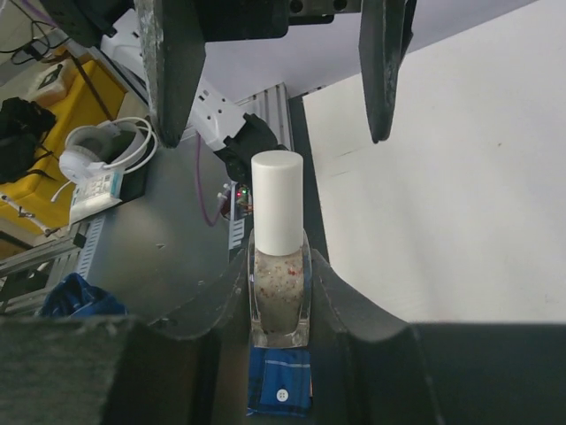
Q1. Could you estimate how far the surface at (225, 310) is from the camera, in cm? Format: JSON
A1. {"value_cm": 8.5}

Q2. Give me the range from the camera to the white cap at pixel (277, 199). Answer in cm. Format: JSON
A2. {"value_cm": 10.2}

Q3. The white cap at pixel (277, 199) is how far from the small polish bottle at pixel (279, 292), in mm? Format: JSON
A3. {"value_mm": 30}

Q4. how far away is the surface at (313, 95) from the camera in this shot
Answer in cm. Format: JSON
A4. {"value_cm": 73.3}

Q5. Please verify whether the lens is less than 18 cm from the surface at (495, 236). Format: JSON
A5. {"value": false}

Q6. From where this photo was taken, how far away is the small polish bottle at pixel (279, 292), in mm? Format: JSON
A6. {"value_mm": 109}

